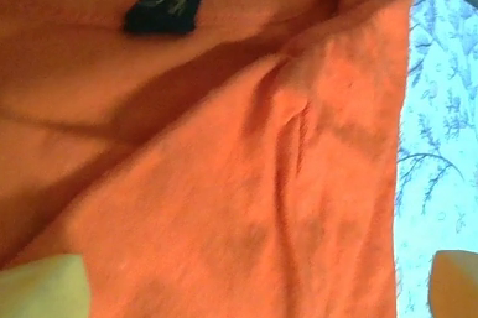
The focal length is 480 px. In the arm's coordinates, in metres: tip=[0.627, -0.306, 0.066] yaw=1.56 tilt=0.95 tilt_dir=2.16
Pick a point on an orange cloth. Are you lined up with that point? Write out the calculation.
Orange cloth: at (213, 165)
Going straight down, the gripper lands at: (169, 249)
Error right in the image ~ 0.013 m
Error up in the image ~ 0.018 m
Image right, in the arm's axes = (cos(yaw), sin(yaw)) = (cos(1.56), sin(1.56)) = (0.011, 1.000)
Image up, in the arm's axes = (-sin(yaw), cos(yaw)) = (-1.000, 0.011)
Move = error right * image right + error up * image up = 0.013 * (0.011, 1.000) + 0.018 * (-1.000, 0.011) = (-0.018, 0.013) m
Target = tip + move = (0.627, -0.306) + (-0.018, 0.013) = (0.609, -0.293) m
Distance to move = sqrt((-0.018)**2 + 0.013**2) = 0.022 m
Lined up (within 0.02 m)? 0.022 >= 0.02, so no
